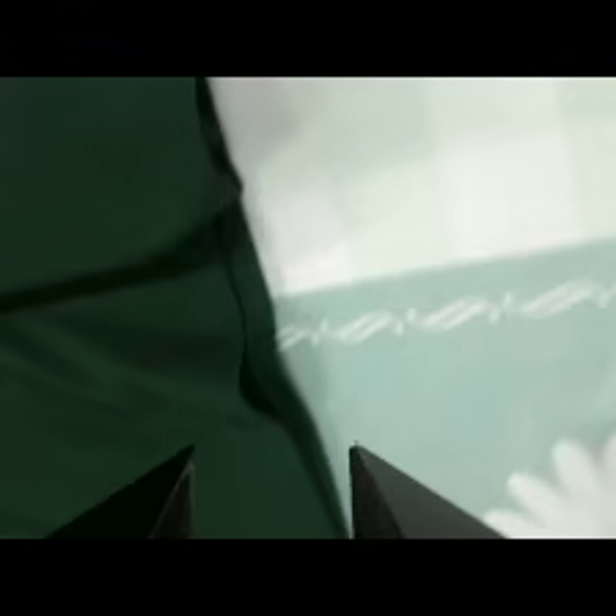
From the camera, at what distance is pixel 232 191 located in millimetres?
261

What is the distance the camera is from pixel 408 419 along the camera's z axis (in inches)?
10.33

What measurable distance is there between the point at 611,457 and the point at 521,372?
45mm

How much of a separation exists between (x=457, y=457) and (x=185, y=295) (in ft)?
0.441

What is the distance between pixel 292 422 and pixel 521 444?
94mm

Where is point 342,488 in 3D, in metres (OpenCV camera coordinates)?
(0.034, 0.066, 0.283)

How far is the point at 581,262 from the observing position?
21.9cm

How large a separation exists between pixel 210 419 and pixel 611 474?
0.538 feet

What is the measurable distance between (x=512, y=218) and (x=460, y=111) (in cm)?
4.2

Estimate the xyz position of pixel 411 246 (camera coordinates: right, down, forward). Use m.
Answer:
(0.055, -0.037, 0.242)

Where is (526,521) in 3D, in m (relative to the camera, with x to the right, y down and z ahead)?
(0.105, 0.072, 0.256)

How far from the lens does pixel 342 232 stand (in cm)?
25.1

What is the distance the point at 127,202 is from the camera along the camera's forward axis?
26.9 cm

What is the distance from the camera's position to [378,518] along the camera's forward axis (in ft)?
0.545

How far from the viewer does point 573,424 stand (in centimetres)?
23.5

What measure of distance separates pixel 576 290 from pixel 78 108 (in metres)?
0.207

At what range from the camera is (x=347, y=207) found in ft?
0.812

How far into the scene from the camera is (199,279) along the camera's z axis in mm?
273
